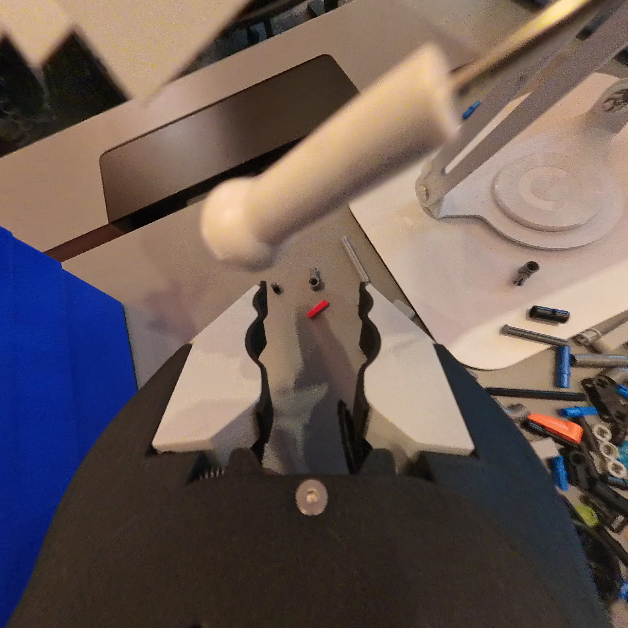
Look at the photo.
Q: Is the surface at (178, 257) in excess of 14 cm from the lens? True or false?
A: True
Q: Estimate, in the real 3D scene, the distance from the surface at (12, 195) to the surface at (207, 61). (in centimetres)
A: Approximately 189.1 cm
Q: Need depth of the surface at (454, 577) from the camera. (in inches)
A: Approximately 1.6 in
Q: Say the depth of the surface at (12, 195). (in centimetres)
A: Approximately 26.6 cm
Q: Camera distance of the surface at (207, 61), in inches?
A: Approximately 60.7 in
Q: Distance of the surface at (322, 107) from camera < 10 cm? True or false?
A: False
